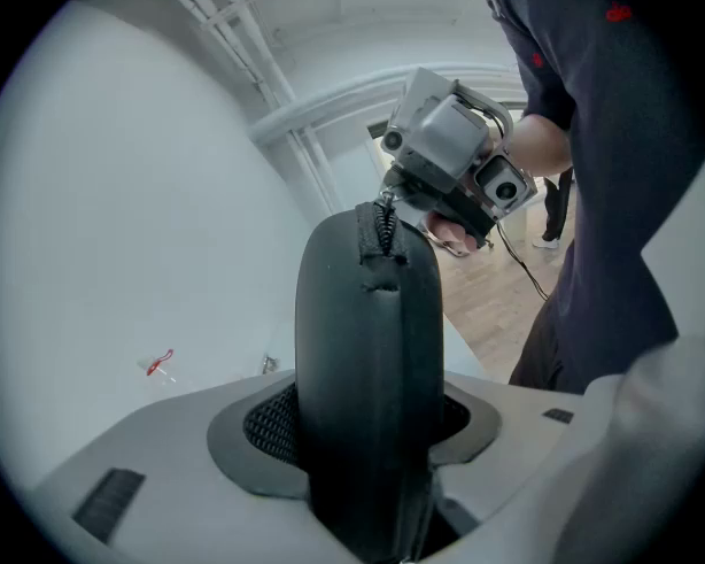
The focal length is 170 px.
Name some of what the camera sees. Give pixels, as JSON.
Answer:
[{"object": "black glasses case", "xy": [365, 379]}]

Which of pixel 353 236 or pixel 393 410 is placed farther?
pixel 353 236

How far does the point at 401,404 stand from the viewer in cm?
5.7

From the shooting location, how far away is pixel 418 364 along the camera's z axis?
63 mm

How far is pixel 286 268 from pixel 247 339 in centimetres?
63.3

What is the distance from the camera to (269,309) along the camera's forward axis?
2.434 feet

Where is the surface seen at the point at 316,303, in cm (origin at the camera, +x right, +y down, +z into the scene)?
(-1.6, 1.0, 7.5)

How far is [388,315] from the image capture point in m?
0.066

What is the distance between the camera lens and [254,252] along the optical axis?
0.812m

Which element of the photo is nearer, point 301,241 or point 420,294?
point 420,294

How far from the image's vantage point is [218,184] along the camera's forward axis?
679mm

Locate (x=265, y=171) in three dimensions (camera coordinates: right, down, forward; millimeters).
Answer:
(-848, -1076, 1425)

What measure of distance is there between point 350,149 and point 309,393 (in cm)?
238.1

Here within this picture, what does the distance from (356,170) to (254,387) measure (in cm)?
231.9

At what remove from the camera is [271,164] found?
1.653 metres

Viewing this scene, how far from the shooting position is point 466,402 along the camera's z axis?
5.7 cm

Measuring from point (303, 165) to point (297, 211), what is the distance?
52.9 cm

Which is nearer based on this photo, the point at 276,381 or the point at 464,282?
the point at 276,381
